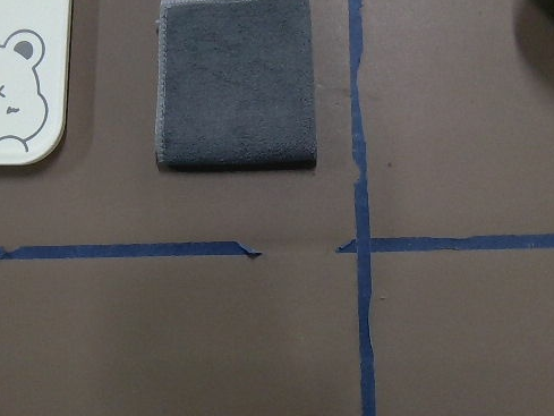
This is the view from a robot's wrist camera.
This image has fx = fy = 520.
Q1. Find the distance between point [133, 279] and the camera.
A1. 0.384 meters

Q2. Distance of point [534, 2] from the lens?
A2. 0.391 meters

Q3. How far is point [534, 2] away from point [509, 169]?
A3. 0.126 meters

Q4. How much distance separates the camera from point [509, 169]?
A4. 0.379 meters

